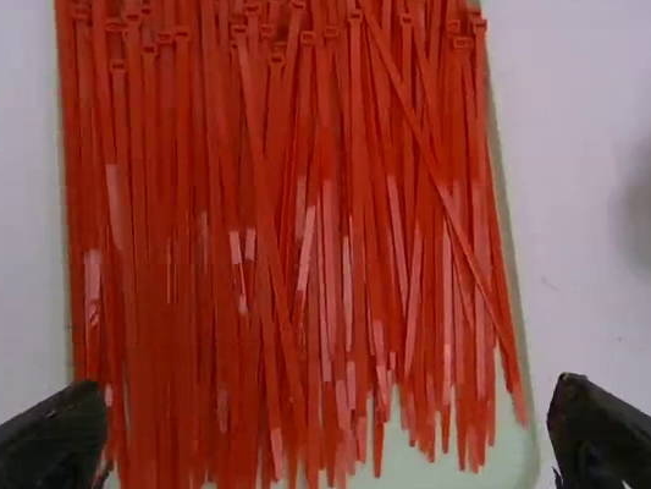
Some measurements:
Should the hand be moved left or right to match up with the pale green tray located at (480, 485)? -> right
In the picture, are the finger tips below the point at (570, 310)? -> Yes.
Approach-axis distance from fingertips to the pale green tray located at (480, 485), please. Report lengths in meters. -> I'd say 0.119 m.
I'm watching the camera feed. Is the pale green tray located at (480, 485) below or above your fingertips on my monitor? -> The pale green tray located at (480, 485) appears below the fingertips in the photo.
